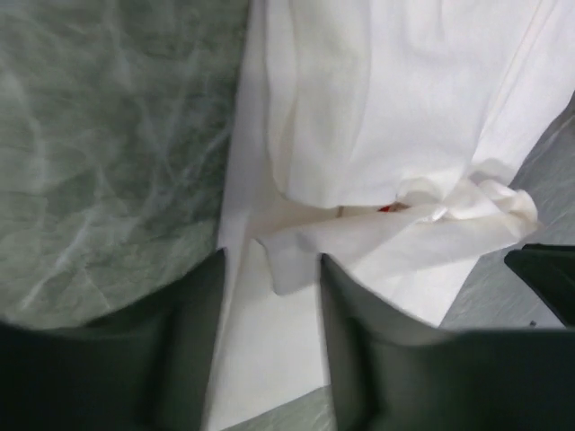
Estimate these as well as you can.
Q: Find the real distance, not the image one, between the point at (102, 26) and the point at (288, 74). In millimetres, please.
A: 72
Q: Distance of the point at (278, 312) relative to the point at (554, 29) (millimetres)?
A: 253
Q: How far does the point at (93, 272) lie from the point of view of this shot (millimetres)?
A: 150
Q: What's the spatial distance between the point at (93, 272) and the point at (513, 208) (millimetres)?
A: 277
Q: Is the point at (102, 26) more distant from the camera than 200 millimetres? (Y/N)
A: N.
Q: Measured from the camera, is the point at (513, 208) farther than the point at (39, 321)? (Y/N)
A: Y.
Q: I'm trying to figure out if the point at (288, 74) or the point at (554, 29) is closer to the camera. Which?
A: point at (288, 74)
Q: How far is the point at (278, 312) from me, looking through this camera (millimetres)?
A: 234
